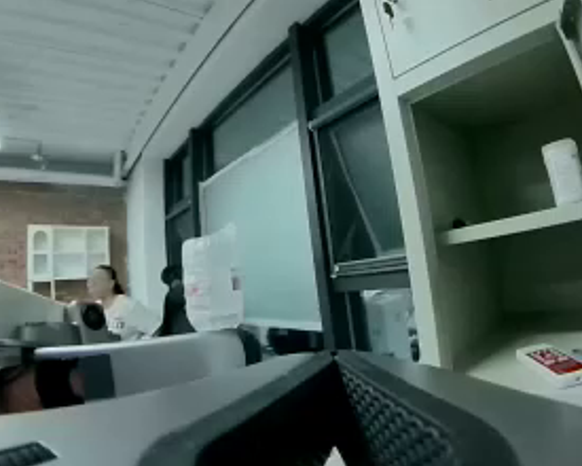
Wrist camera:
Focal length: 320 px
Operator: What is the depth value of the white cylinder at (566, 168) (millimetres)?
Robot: The camera is 291 millimetres from the white cylinder at (566, 168).
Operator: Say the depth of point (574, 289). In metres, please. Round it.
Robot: Close to 0.51 metres.
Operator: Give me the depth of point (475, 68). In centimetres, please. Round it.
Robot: Its depth is about 35 centimetres.
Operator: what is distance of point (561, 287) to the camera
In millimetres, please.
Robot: It's about 535 millimetres away.
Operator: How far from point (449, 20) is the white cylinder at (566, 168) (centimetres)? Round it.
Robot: Approximately 25 centimetres.
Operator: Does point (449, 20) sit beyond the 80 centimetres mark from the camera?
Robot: Nope
